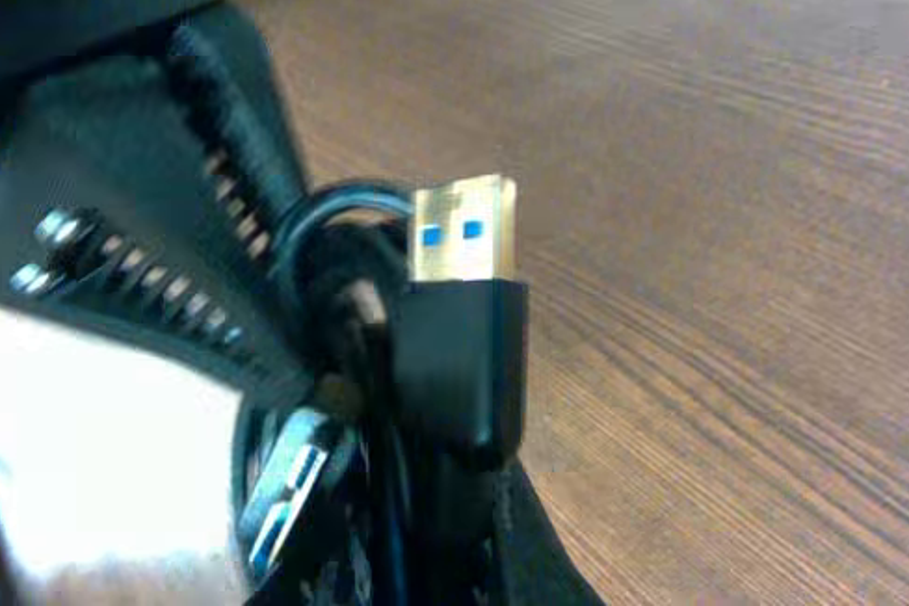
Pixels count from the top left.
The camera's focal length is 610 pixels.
The blue insert @ [469, 231]: lateral and vertical shift needed to align the TCP, in centimeters? Format: JSON Positive means right and down.
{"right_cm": 0.6, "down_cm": -3.8}
How far does the camera sit from the blue insert @ [469, 231], in centimeters? Format: JSON
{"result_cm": 9.1}
